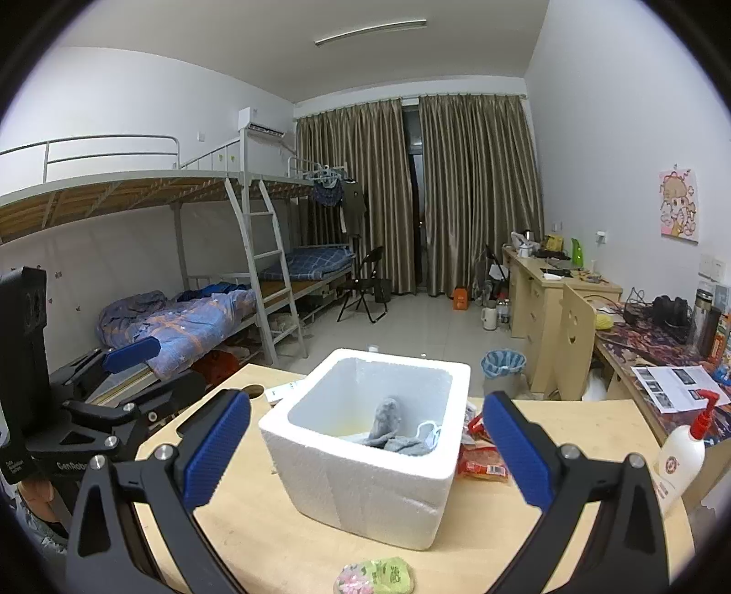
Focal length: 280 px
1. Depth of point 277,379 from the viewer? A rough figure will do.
Somewhere near 60 centimetres.
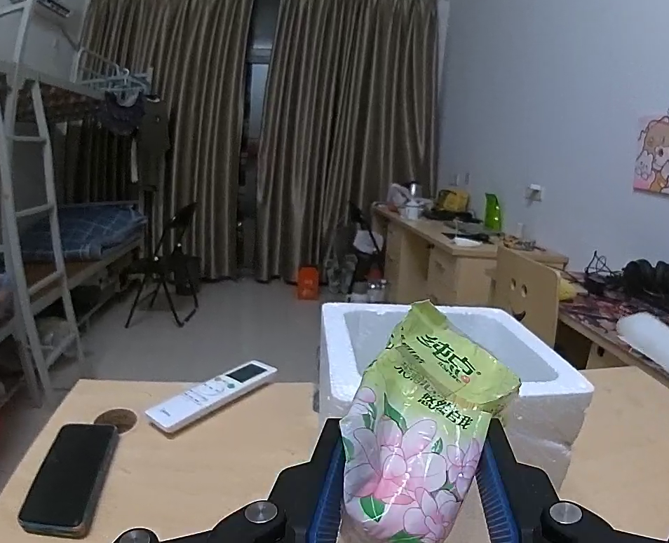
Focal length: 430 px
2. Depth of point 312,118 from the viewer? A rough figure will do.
Somewhere near 347 centimetres.
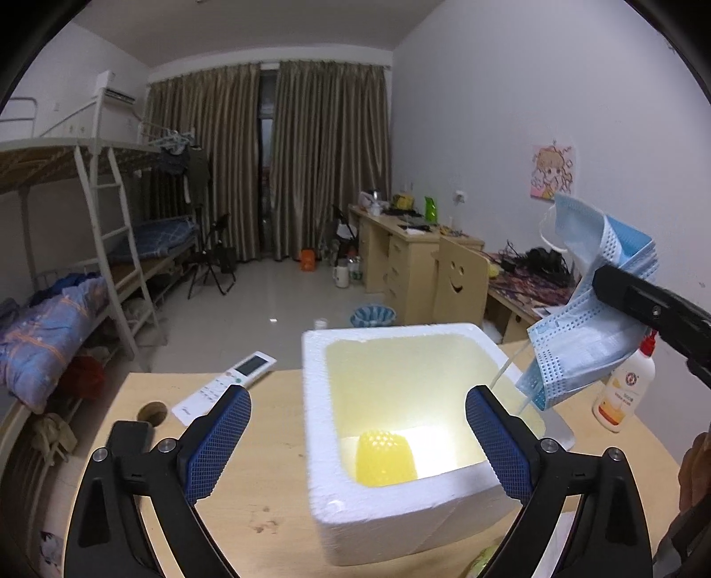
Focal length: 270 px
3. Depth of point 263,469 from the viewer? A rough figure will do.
Somewhere near 27 centimetres.
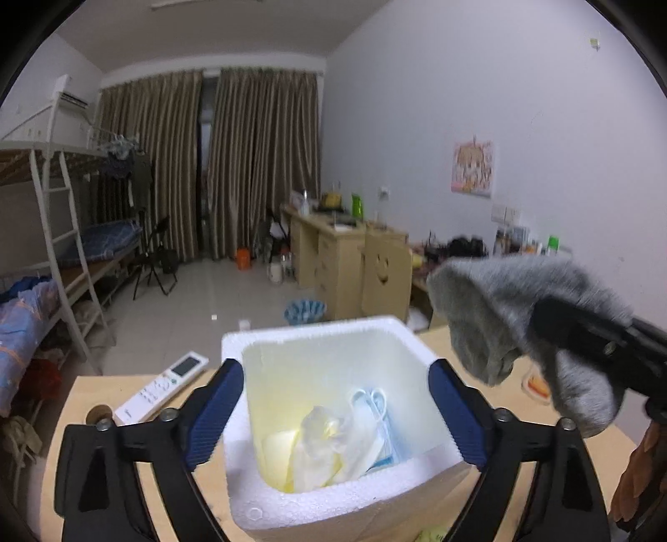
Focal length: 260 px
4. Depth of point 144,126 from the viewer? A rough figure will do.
Somewhere near 213 centimetres.
